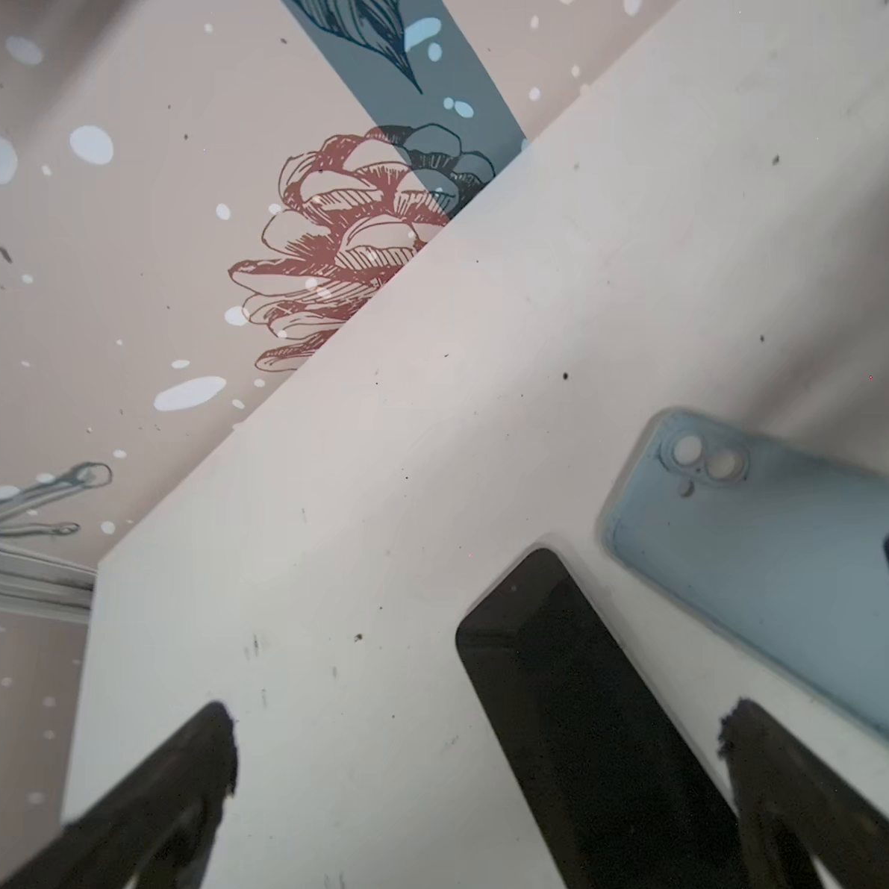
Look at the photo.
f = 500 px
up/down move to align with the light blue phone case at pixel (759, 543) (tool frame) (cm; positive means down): 4.1
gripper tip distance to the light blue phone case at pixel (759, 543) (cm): 16.2
